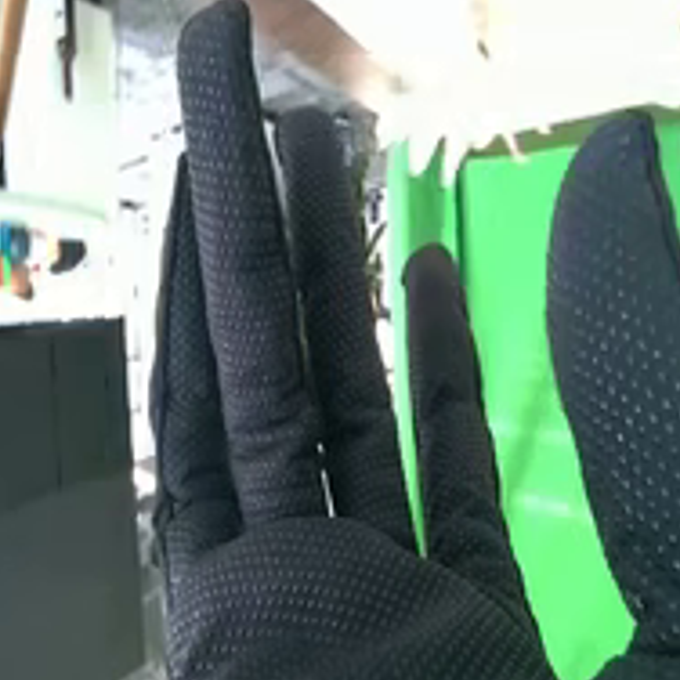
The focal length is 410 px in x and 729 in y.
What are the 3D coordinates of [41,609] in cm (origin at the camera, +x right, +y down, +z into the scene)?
(-46.3, 23.5, 62.7)

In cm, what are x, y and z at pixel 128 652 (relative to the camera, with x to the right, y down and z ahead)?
(-37.8, 31.4, 72.3)

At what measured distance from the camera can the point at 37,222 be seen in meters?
0.558

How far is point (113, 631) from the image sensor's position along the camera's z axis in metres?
0.706

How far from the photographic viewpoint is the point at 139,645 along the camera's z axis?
2.417 feet

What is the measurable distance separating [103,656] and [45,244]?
0.402 metres

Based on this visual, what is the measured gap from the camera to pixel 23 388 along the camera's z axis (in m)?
0.613

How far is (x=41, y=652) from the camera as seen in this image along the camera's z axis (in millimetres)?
626

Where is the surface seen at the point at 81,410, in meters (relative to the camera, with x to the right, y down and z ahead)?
(-0.427, 0.066, 0.670)

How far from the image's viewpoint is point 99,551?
2.262 ft

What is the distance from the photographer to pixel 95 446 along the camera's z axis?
2.249 ft

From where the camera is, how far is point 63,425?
652 millimetres

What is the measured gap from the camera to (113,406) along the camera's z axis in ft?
2.323
